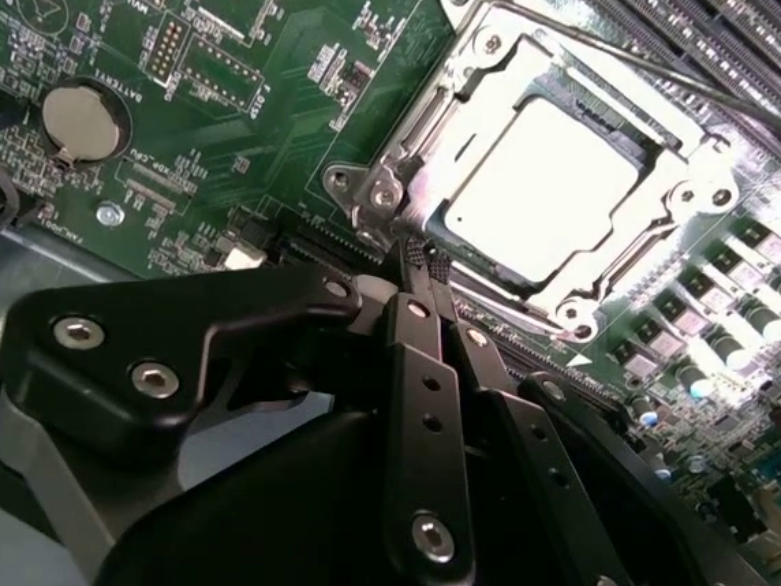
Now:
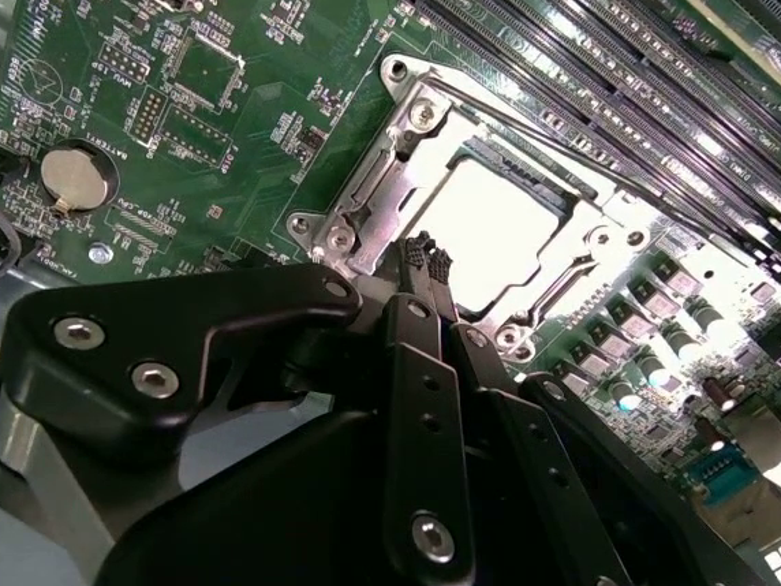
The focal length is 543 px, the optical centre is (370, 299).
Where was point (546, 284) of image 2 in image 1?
[618, 250]
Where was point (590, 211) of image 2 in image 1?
[675, 162]
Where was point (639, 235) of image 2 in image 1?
[726, 193]
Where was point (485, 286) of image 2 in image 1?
[547, 252]
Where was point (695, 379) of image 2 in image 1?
[775, 362]
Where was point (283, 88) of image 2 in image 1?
[324, 14]
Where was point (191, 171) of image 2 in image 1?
[216, 116]
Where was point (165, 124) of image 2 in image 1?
[187, 59]
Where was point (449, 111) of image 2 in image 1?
[519, 41]
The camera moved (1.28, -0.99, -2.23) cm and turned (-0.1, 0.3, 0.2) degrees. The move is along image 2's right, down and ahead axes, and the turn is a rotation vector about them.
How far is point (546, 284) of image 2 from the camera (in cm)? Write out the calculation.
In image 1: (618, 250)
Lens distortion: small
Without the rotation = (618, 250) rotated by (0.1, -0.3, -0.2) degrees = (614, 248)
Disparity in x = 614 - 546 = 68 px
Pixels from centre = 614 - 370 = 244 px
Depth = (focal length × move right - pixels from centre × move ahead) / disparity = (543 × 1.28 - 244 × (-2.23)) / 68 = (695.04 - (-544.12)) / 68 = 1239.16 / 68 = 18.2 cm
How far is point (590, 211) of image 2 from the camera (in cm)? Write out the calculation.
In image 1: (675, 162)
Lens distortion: small
Without the rotation = (675, 162) rotated by (0.1, -0.3, -0.2) degrees = (671, 160)
Disparity in x = 671 - 590 = 81 px
Pixels from centre = 671 - 370 = 301 px
Depth = (focal length × move right - pixels from centre × move ahead) / disparity = (543 × 1.28 - 301 × (-2.23)) / 81 = (695.04 - (-671.23)) / 81 = 1366.27 / 81 = 16.9 cm
